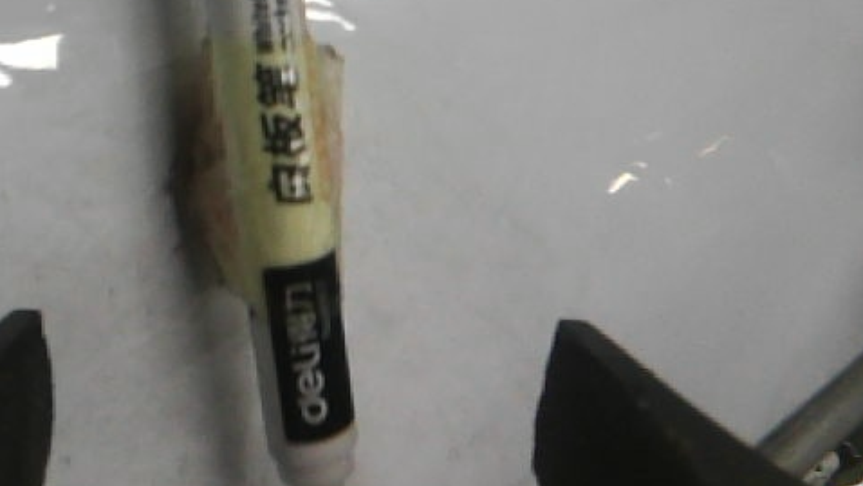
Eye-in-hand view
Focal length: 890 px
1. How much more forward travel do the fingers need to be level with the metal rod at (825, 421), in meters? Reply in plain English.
To be level with the metal rod at (825, 421), the gripper must still advance 0.124 m.
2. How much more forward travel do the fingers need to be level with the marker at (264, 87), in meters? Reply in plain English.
To be level with the marker at (264, 87), the gripper must still advance 0.020 m.
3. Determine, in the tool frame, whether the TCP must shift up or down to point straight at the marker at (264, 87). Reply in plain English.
In the gripper's frame, pointing straight at the marker at (264, 87) requires the gripper to move up.
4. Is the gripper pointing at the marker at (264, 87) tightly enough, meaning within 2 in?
Yes
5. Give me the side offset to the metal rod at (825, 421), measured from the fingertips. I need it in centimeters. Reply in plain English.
Seen from the wrist camera, the metal rod at (825, 421) is offset from the fingertips by 16.1 cm to the right.
